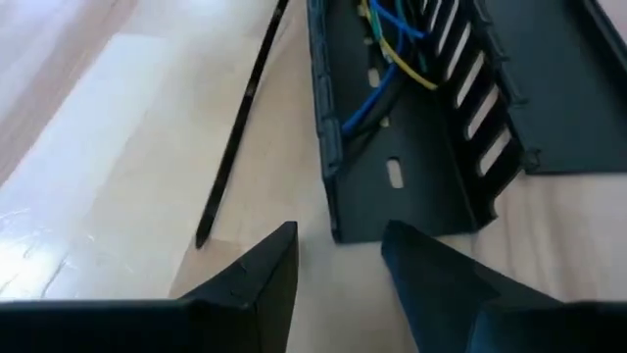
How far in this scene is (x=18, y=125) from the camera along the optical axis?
14.5cm

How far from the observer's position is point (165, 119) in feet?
0.451

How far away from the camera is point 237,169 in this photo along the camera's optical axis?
0.126 meters

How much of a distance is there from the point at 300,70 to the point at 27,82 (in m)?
0.136

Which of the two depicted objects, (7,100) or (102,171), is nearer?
(102,171)

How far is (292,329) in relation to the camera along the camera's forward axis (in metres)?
0.099

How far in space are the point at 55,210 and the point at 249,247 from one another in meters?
0.082

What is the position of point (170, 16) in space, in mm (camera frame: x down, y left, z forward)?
(-85, 76, 164)

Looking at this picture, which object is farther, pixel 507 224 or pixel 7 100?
pixel 7 100

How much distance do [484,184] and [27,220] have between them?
17.2 cm

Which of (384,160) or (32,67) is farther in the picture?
(32,67)

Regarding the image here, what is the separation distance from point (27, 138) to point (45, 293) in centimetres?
7.4

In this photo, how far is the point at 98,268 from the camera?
0.113m

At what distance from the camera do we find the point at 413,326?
86 millimetres

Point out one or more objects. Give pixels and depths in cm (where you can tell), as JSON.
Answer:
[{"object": "thin black ziptie", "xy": [240, 117], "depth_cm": 13.6}, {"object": "cables", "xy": [386, 54]}]

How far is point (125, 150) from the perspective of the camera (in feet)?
0.436

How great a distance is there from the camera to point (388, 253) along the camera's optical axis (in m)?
0.105

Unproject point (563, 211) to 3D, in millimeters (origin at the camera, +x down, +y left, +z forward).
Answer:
(10, -81, 103)
